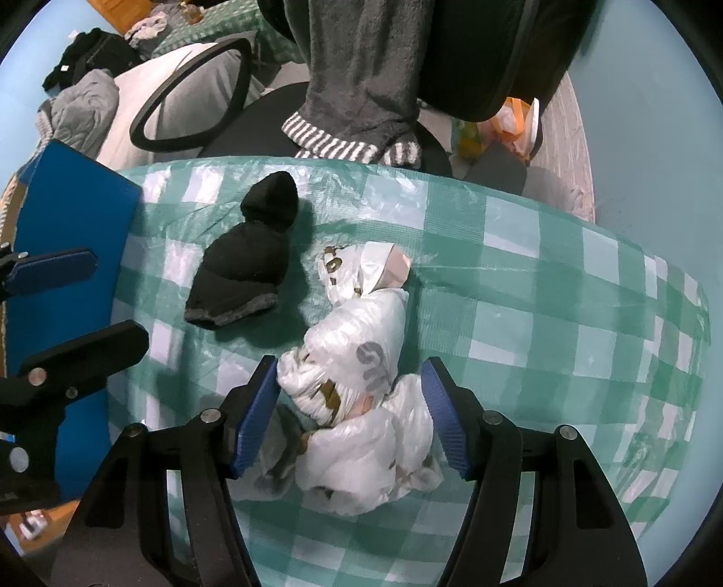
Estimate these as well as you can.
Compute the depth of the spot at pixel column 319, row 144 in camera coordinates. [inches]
The camera is 15.4 inches from the spot at pixel column 319, row 144.
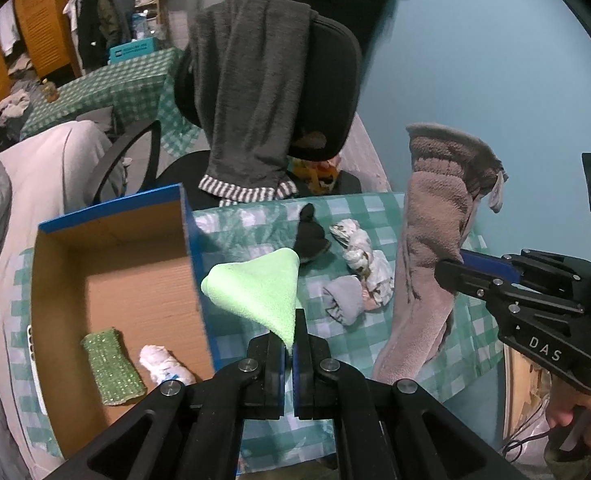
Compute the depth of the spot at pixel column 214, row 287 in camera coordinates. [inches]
The camera is 4.5 inches from the spot at pixel column 214, row 287.
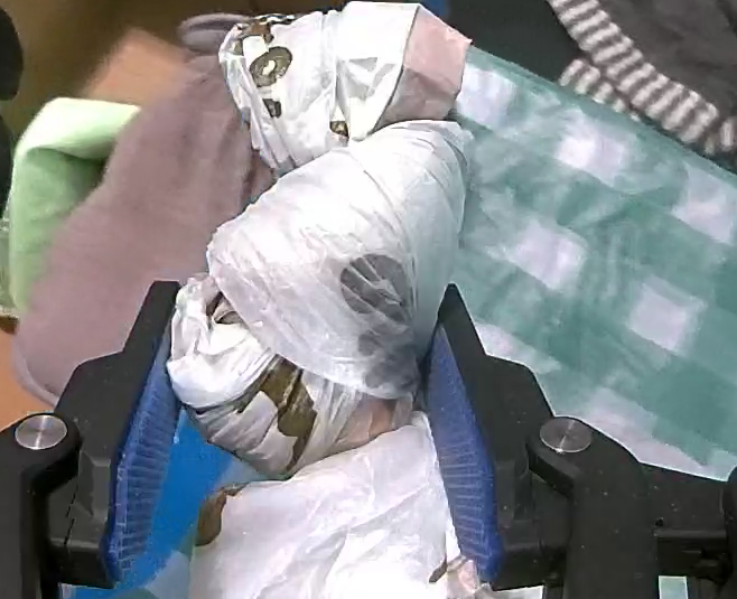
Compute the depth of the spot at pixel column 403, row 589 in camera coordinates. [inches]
The camera is 4.4 inches from the spot at pixel column 403, row 589.
